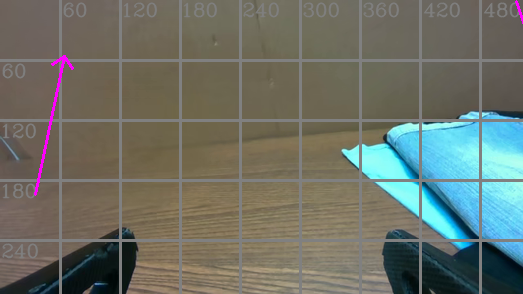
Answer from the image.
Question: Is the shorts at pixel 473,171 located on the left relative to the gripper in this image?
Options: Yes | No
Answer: No

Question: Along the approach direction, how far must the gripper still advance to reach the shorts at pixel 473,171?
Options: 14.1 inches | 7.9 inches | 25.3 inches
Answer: 7.9 inches

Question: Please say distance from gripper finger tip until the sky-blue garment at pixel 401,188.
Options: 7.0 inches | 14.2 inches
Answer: 14.2 inches

